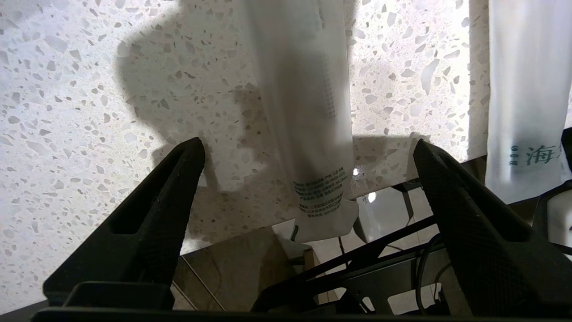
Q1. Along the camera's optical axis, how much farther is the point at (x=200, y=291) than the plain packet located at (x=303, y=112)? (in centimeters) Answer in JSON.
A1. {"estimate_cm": 51.9}

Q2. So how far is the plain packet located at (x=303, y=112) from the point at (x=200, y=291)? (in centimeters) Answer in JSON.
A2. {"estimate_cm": 62.7}

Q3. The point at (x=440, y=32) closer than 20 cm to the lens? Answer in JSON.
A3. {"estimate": true}

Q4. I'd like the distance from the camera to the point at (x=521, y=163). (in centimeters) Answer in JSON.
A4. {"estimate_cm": 11.7}

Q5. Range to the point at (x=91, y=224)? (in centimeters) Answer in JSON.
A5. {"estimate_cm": 15.0}

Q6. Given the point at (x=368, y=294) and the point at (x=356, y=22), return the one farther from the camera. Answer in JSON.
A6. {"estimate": "point at (x=368, y=294)"}

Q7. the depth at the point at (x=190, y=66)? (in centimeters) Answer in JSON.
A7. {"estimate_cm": 11.5}

